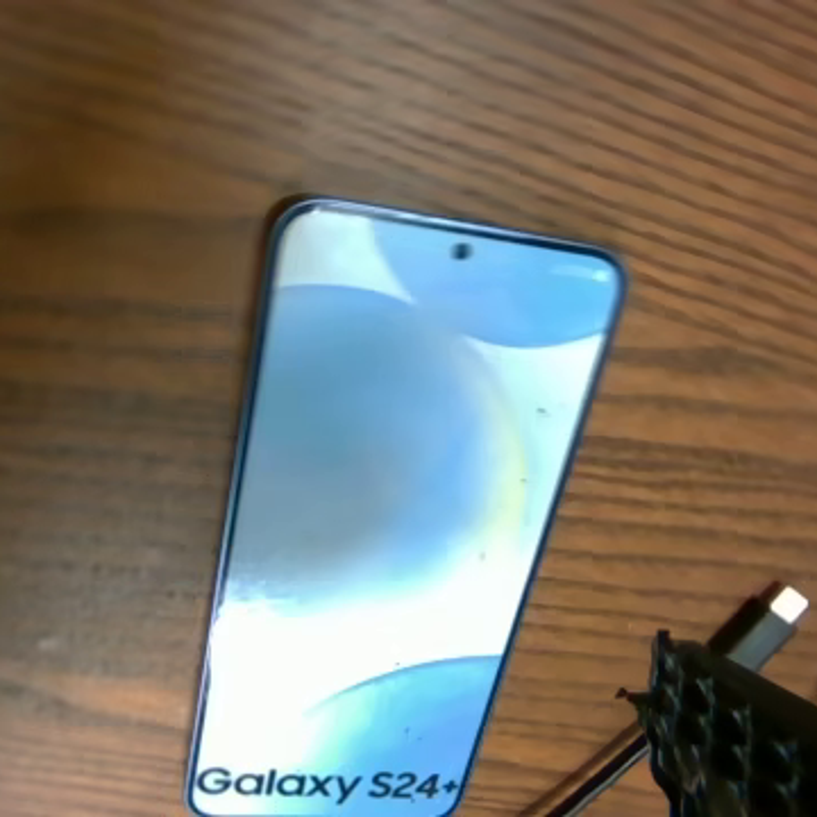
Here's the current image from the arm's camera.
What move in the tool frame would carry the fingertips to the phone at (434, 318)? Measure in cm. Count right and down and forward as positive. 2.8, -2.2, 7.4
